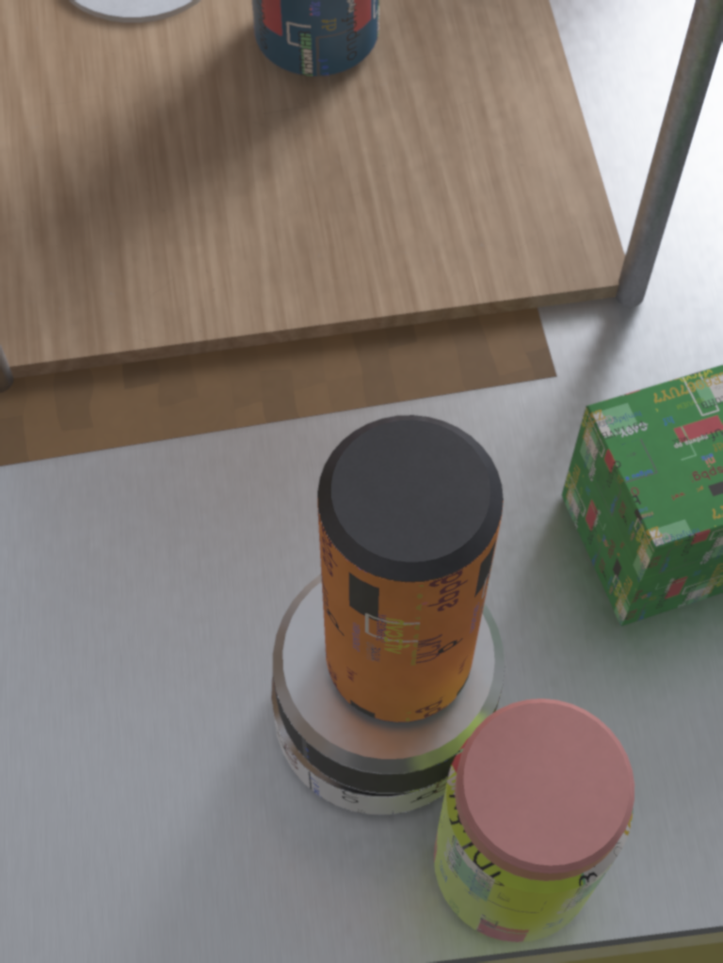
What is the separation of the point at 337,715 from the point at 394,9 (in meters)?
0.403

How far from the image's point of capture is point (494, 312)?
68.5cm

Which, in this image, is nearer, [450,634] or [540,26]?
[450,634]

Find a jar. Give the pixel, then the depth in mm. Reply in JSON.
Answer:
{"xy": [532, 818], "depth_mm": 462}

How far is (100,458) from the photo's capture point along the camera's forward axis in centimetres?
65.0

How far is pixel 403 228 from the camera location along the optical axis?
69.5 cm

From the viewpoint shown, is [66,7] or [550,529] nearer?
[550,529]

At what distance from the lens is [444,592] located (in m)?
0.418

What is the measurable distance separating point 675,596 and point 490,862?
0.570 feet

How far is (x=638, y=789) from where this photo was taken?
583mm

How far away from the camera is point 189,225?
0.695m

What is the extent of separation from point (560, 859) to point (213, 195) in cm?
37.9

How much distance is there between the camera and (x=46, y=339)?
0.666m

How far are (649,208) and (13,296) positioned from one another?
28.9cm

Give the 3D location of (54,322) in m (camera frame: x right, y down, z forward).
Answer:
(-0.140, -0.073, 0.670)

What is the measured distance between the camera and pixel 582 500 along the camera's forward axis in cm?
61.4

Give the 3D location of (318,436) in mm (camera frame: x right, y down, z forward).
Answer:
(-19, -20, 655)

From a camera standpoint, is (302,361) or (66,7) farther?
(66,7)
